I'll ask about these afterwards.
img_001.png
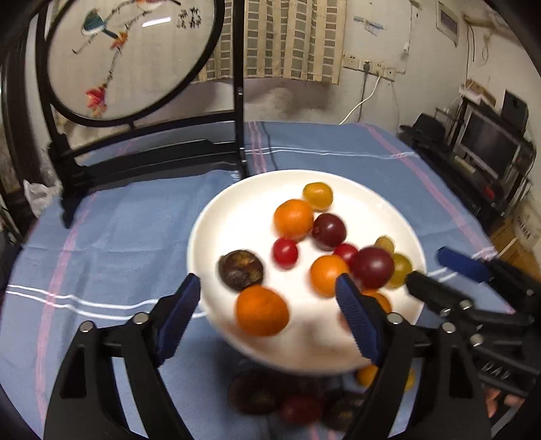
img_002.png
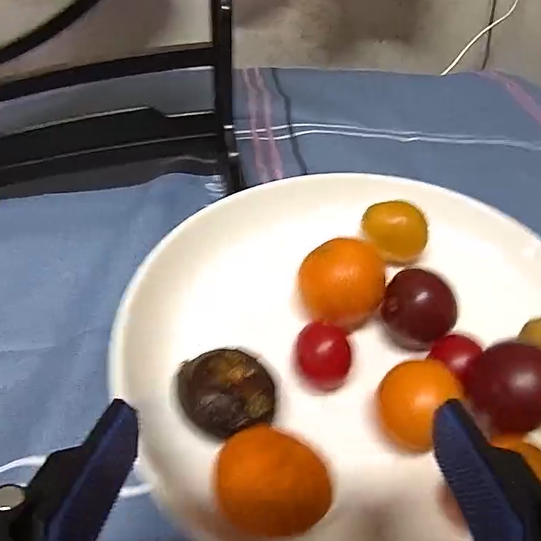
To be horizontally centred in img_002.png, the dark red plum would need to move left.
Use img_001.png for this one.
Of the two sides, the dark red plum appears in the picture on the right.
